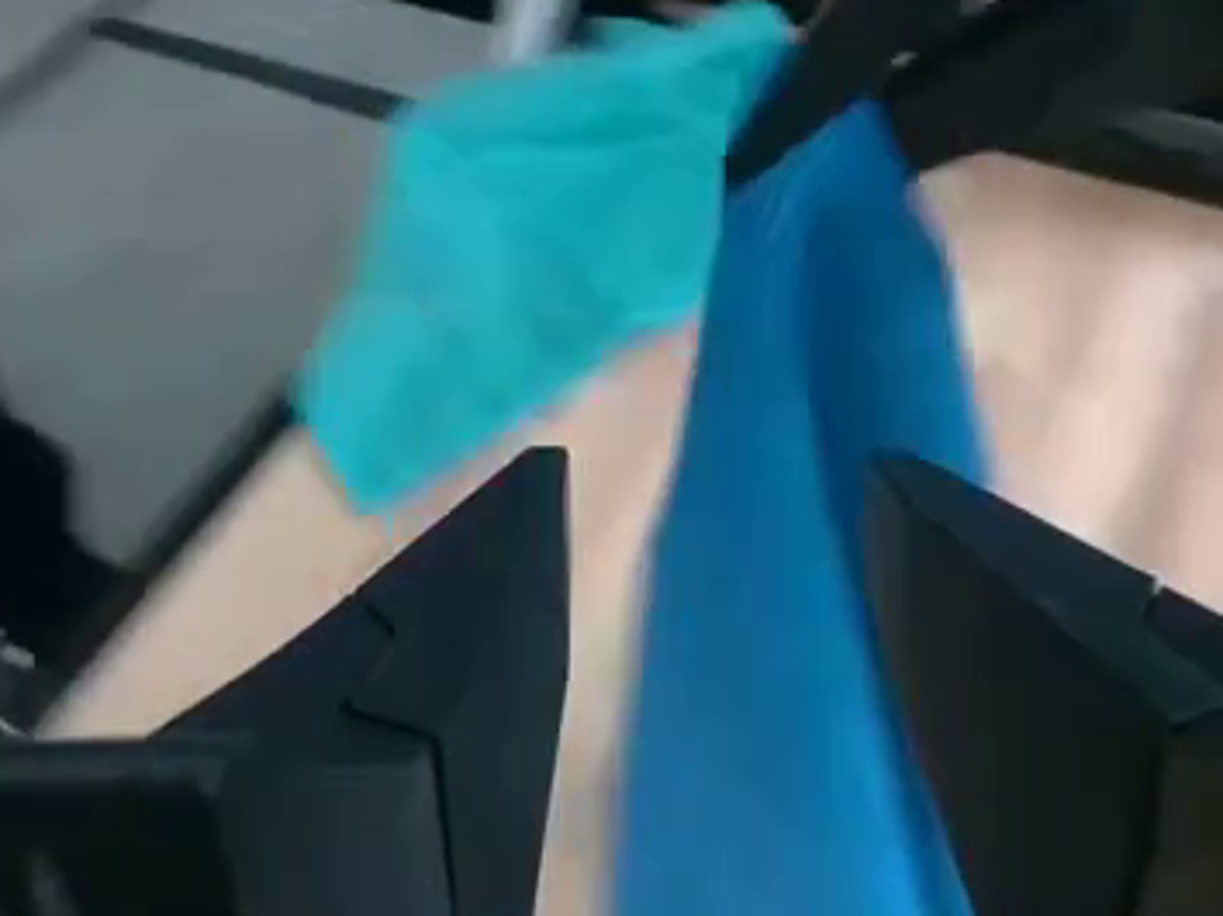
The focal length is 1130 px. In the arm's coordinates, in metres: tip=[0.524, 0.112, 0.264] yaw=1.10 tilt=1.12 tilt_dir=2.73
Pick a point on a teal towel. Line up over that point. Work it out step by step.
Teal towel: pixel (547, 209)
Where the gripper would land: below the image
Offset right in the image ≈ -0.079 m
Offset up in the image ≈ 0.316 m
Image right, in the arm's axes = (cos(yaw), sin(yaw)) = (cos(1.10), sin(1.10)) = (0.454, 0.891)
Image up, in the arm's axes = (-sin(yaw), cos(yaw)) = (-0.891, 0.454)
Move = offset right × image right + offset up × image up = -0.079 × (0.454, 0.891) + 0.316 × (-0.891, 0.454) = (-0.317, 0.073) m
Target = tip + move = (0.524, 0.112) + (-0.317, 0.073) = (0.207, 0.185) m
Distance to move = √((-0.317)² + 0.073²) = 0.325 m
Lined up already (within 0.02 m)? 0.325 ≥ 0.02, so no
